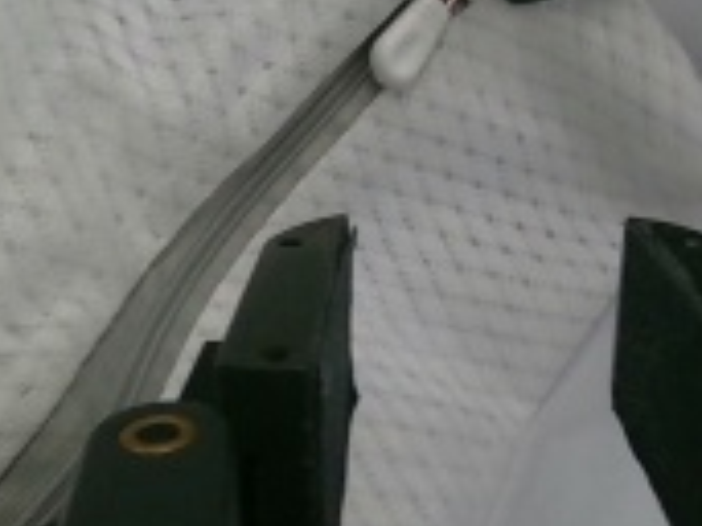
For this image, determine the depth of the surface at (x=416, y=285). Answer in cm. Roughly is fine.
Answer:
19cm or so.
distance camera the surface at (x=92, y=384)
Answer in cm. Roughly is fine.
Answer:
The camera is 16cm from the surface at (x=92, y=384).
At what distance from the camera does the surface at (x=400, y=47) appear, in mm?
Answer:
The depth is 168mm.
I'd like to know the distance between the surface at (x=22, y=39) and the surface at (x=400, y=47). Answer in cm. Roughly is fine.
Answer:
Somewhere around 8cm.
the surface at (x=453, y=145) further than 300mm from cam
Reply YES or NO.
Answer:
NO.
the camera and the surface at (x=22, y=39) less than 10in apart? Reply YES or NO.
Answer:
YES.
